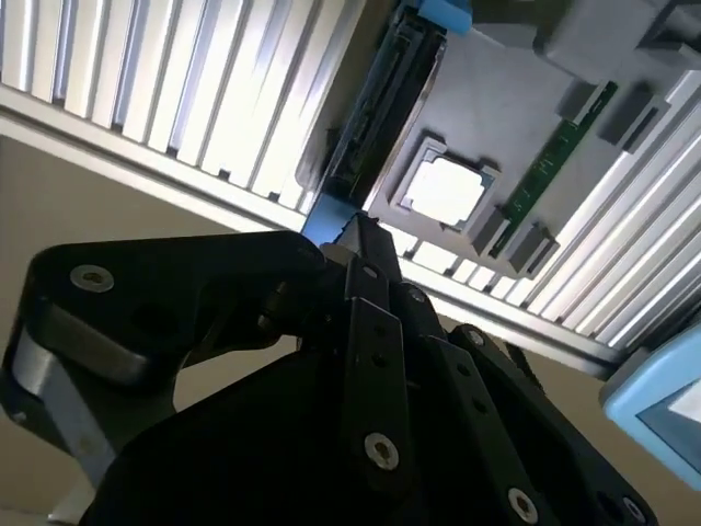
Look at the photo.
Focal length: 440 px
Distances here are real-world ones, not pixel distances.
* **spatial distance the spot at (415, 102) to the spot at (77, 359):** 126 mm
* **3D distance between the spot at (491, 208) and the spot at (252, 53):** 199 mm
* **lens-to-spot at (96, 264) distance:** 77 mm
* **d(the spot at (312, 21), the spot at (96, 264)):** 246 mm
